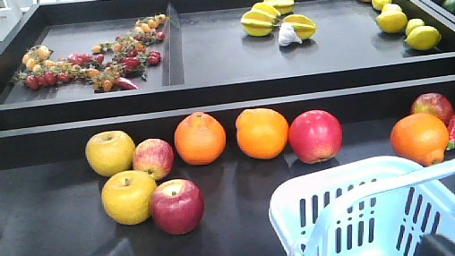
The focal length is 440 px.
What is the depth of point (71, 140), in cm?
80.9
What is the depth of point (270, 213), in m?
0.480
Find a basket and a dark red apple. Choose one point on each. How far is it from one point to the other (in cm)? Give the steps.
Basket: pixel (356, 217), depth: about 57.9 cm
Dark red apple: pixel (434, 104), depth: about 82.3 cm
Gap across the image: about 25.6 cm
Depth gap = 82.3 - 57.9 = 24.4 cm
Distance = sqrt(gap across the image^2 + depth gap^2) = sqrt(25.6^2 + 24.4^2) = 35.4 cm
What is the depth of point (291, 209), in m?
0.518
